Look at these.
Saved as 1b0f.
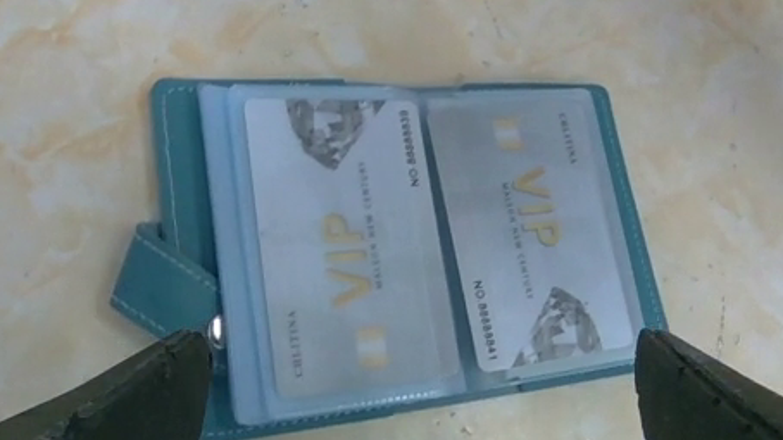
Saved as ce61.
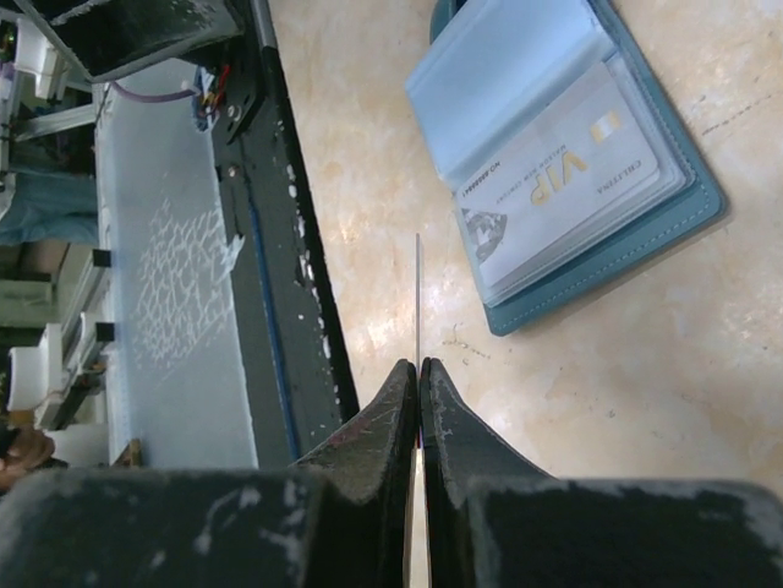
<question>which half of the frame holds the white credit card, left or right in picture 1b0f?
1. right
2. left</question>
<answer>1</answer>
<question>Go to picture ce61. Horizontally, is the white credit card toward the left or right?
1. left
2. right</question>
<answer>2</answer>
